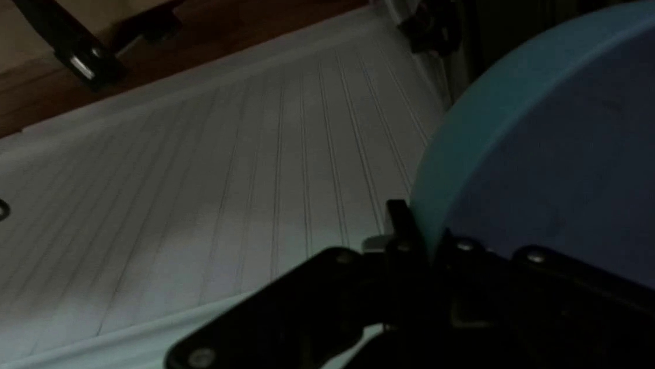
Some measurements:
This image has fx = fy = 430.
* **the spot at pixel <216, 51> depth:** 1247 mm
* **the bowl at <588, 158>-the spot at pixel <207, 205> closer to camera:** the bowl at <588, 158>
* **additional distance the spot at pixel <104, 103> beyond the spot at pixel <251, 154>:** 538 mm
* **range the spot at pixel <207, 205> to the bowl at <588, 158>:** 567 mm
* **farther from lens, the spot at pixel <381, 136> or the spot at pixel <415, 197>:** the spot at pixel <381, 136>
* **the spot at pixel <114, 277> distance from viewpoint:** 600 mm
* **line length the spot at pixel <381, 136> to the spot at pixel <114, 277>:** 432 mm
* **the spot at pixel <251, 154> → the spot at pixel <104, 103> length:** 780 mm
